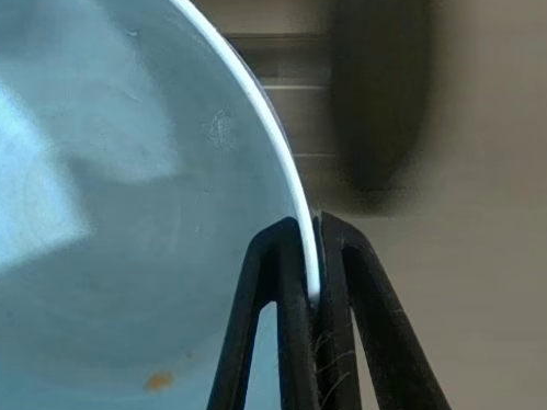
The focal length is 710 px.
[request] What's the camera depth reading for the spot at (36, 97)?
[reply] 15.9 cm
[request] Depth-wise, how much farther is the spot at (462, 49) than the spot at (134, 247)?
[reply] 45.4 cm
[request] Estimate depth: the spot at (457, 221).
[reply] 52.1 cm
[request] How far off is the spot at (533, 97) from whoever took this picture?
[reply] 56.0 cm
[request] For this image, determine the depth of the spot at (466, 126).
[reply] 57.0 cm
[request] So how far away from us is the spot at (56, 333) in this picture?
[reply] 17.4 cm
